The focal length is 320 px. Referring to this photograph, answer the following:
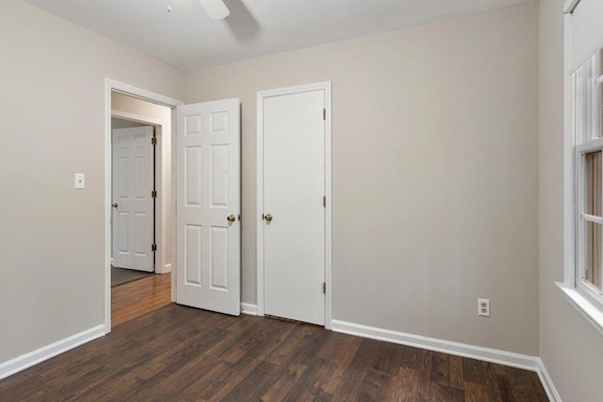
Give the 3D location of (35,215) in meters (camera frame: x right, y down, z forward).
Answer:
(-1.83, 0.10, 2.10)

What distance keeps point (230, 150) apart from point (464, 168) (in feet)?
6.42

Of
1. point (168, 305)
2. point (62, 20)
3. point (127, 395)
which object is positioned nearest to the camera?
point (127, 395)

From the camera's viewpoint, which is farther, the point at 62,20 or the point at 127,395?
the point at 62,20

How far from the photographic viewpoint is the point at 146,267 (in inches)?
174

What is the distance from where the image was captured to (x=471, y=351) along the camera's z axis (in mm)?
2280

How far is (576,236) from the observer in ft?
5.22

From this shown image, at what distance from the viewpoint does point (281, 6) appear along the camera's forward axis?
2120 millimetres

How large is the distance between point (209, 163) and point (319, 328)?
5.97 feet

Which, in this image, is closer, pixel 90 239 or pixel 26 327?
pixel 26 327

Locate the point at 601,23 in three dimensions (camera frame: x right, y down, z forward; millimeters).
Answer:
(1182, -702, 1274)

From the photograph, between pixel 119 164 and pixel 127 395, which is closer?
pixel 127 395

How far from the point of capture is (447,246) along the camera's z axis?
2.34m

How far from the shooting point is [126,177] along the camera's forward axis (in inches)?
178

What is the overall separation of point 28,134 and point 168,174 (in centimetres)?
231

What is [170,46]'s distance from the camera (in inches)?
107

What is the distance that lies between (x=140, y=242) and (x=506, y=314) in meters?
4.30

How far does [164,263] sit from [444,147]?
3.84 meters

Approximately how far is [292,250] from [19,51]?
7.97 feet

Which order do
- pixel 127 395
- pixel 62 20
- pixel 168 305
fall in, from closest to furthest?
pixel 127 395 → pixel 62 20 → pixel 168 305

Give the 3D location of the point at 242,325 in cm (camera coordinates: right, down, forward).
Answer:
(-53, 109, 279)

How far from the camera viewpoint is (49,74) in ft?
7.07

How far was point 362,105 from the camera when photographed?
8.38 feet
